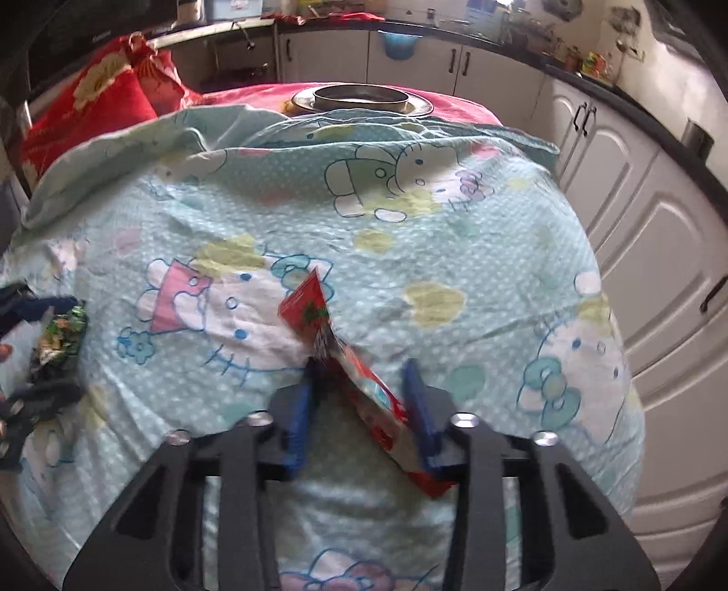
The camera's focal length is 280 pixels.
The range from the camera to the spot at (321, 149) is 18.9 cm.
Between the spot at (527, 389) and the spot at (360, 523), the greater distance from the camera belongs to the spot at (527, 389).
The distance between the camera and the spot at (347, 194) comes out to 19.5 cm.
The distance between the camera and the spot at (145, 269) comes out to 14.4 cm.
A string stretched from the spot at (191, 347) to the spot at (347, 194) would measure 14.6 cm.
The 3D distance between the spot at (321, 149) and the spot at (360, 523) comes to 23.1 cm.
